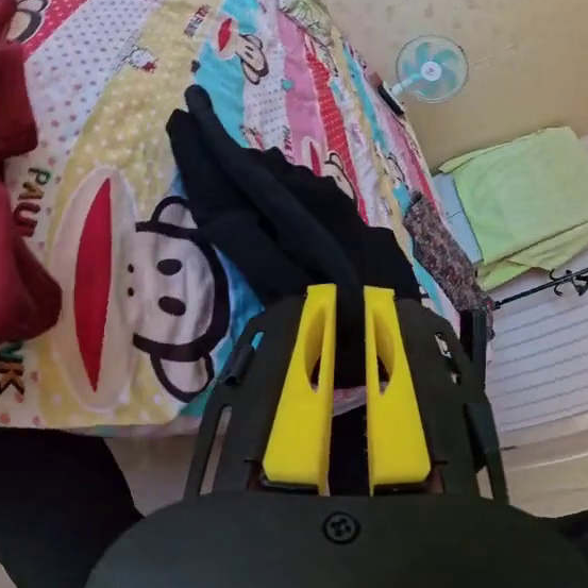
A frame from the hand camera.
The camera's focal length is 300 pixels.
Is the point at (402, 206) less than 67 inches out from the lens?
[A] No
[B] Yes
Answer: [B] Yes
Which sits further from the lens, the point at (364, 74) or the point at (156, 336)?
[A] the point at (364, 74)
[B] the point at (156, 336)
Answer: [A] the point at (364, 74)
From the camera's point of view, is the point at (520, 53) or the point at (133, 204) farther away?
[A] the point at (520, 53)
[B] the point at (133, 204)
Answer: [A] the point at (520, 53)
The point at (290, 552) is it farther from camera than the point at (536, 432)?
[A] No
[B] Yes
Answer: [A] No
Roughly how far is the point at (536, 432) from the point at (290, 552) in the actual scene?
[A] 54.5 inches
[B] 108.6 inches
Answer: [B] 108.6 inches
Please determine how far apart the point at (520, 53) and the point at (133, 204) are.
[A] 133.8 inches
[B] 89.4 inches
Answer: [B] 89.4 inches
